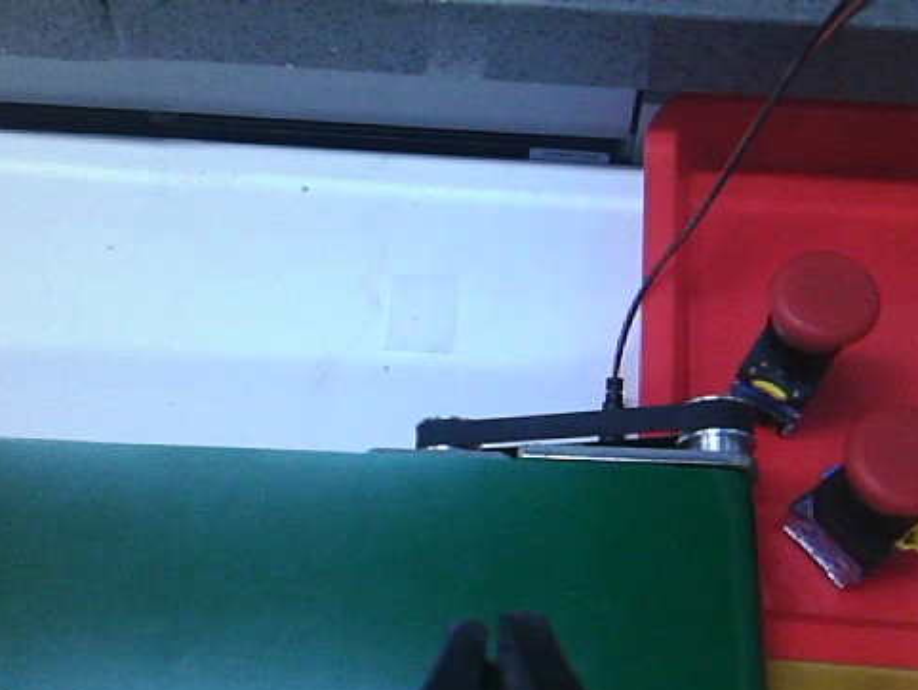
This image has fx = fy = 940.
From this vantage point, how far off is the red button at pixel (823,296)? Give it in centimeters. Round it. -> About 33 cm from the camera.
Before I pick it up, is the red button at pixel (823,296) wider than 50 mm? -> nope
